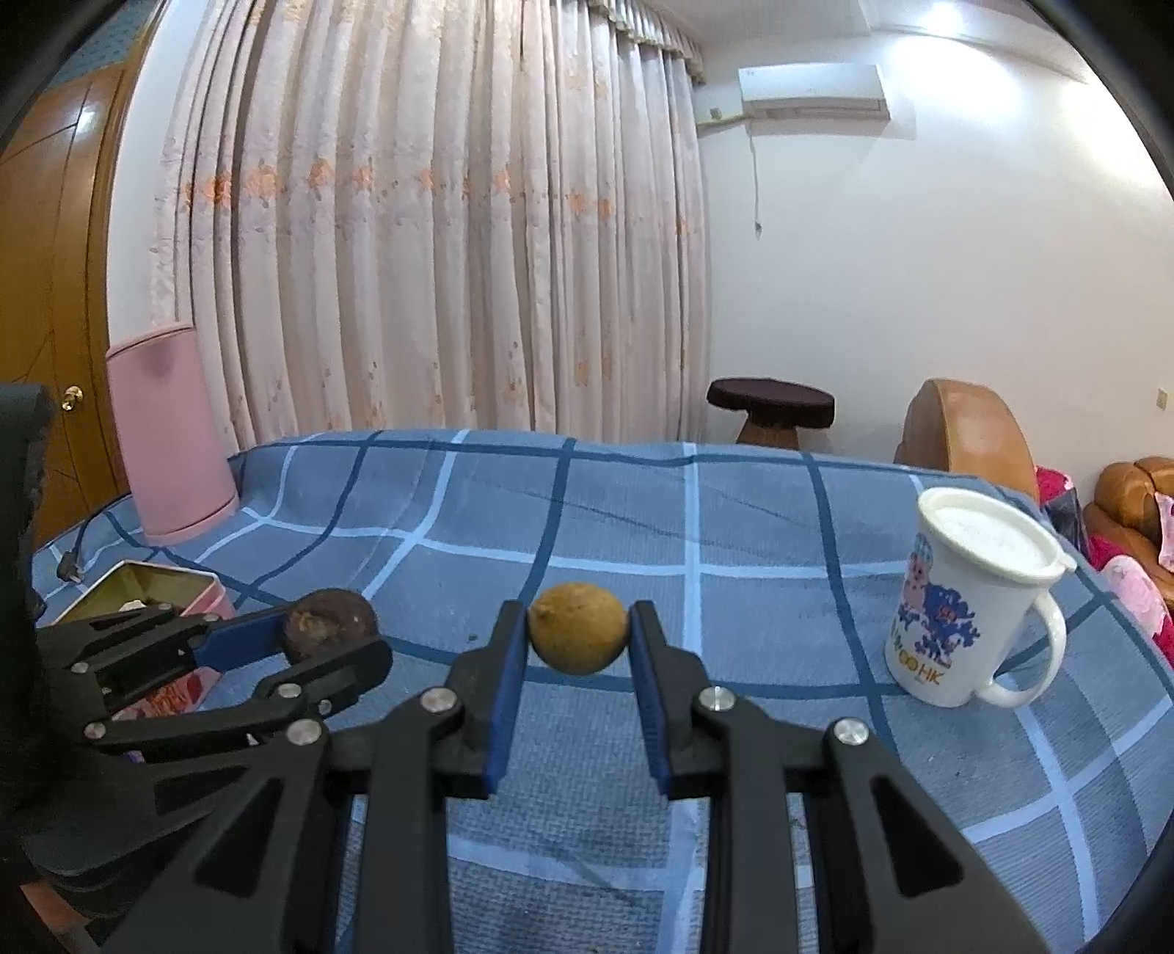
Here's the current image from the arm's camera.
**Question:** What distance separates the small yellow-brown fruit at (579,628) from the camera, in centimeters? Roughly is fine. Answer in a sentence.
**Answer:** Along the camera's viewing axis, the small yellow-brown fruit at (579,628) is 11 centimeters out.

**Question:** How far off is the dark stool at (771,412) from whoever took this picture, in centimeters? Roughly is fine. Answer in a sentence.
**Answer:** Along the camera's viewing axis, the dark stool at (771,412) is 178 centimeters out.

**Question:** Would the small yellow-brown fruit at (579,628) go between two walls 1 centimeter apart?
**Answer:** No.

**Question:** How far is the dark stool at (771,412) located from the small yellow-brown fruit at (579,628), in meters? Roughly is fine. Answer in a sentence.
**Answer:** The vector from the dark stool at (771,412) to the small yellow-brown fruit at (579,628) has a length of 1.93 meters.

